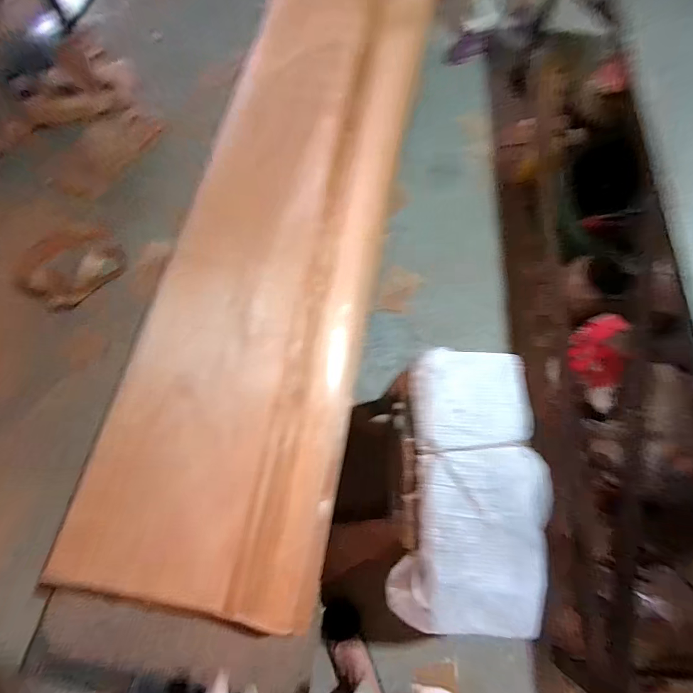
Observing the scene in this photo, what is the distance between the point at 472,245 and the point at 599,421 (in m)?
0.645

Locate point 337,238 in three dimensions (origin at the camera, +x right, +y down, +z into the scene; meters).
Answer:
(-0.024, -0.282, 0.944)

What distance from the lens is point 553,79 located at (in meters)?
1.312

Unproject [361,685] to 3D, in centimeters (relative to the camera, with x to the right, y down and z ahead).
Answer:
(3.2, 74.3, 79.2)

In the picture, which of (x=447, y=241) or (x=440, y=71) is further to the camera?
(x=440, y=71)

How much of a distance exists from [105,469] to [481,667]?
3.315ft

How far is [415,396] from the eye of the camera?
645mm

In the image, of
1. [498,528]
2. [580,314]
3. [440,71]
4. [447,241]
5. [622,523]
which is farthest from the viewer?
[440,71]

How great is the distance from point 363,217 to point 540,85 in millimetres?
995

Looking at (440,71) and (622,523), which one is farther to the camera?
(440,71)

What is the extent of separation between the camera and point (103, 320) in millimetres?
1283

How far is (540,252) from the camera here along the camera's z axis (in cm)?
118.2

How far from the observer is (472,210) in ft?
4.091

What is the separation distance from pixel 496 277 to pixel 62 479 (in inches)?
67.92

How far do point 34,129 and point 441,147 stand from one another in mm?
1698

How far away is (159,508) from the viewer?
75.2 cm

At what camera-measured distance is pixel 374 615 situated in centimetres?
96.8

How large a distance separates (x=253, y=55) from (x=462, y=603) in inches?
54.35

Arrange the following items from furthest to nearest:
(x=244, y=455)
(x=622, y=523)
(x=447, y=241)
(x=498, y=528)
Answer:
(x=447, y=241) > (x=622, y=523) > (x=244, y=455) > (x=498, y=528)

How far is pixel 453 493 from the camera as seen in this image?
590 millimetres

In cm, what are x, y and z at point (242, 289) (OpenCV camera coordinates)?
(-25.5, -14.1, 88.6)

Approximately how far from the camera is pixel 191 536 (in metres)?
0.733

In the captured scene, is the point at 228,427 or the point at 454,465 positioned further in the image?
the point at 228,427
